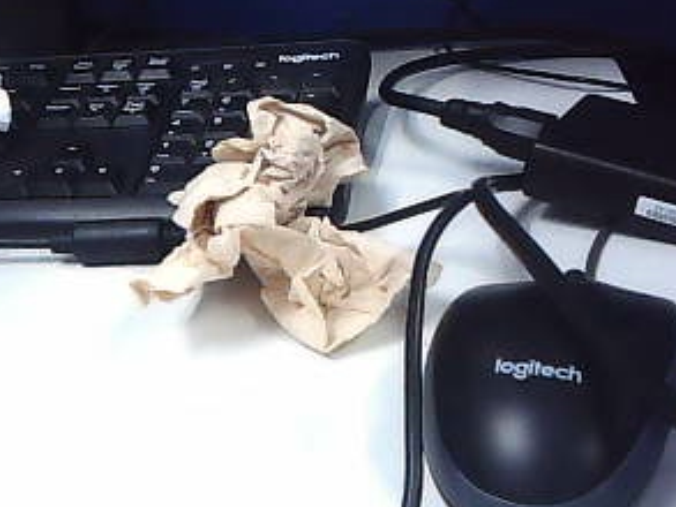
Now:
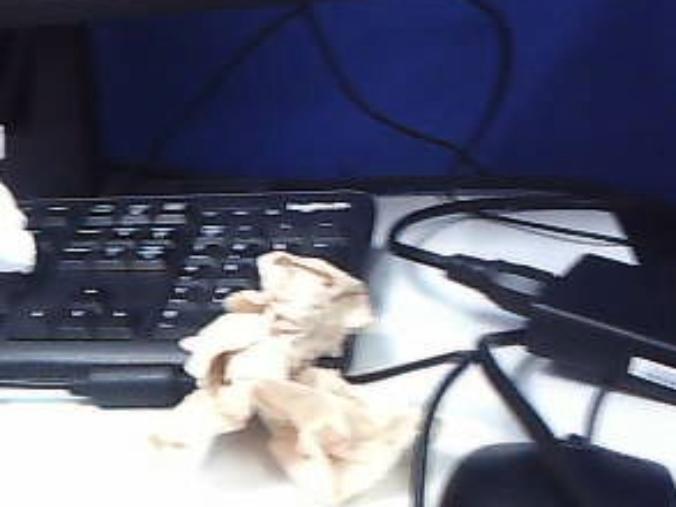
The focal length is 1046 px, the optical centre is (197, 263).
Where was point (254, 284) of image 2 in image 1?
[242, 132]
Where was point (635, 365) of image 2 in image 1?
[640, 204]
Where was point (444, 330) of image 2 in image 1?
[440, 178]
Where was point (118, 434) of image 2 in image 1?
[102, 291]
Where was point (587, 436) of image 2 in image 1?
[590, 273]
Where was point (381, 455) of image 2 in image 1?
[375, 301]
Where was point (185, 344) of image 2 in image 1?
[171, 198]
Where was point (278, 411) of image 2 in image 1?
[267, 258]
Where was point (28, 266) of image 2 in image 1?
[6, 123]
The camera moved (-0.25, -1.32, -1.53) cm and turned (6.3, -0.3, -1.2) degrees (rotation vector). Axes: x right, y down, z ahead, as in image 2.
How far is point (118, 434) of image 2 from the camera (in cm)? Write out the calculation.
Match in image 1: (102, 291)
Lens distortion: small
With the camera's turn undone = (102, 291) rotated by (-6.3, 0.3, 1.2) degrees = (105, 405)
Disparity in y = 405 - 434 = -29 px
Pixels from centre = 405 - 263 = 142 px
Depth = (focal length · move down - pixels from centre · move ahead) / disparity = (1046 · (-1.32) - 142 · (-1.53)) / (-29) = (-1380.72 - (-217.26)) / (-29) = -1163.46 / (-29) = 40.1 cm
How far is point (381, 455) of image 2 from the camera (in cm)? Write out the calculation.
Match in image 1: (375, 301)
Lens distortion: small
With the camera's turn undone = (375, 301) rotated by (-6.3, 0.3, 1.2) degrees = (380, 421)
Disparity in y = 421 - 455 = -34 px
Pixels from centre = 421 - 263 = 158 px
Depth = (focal length · move down - pixels from centre · move ahead) / disparity = (1046 · (-1.32) - 158 · (-1.53)) / (-34) = (-1380.72 - (-241.74)) / (-34) = -1138.98 / (-34) = 33.5 cm
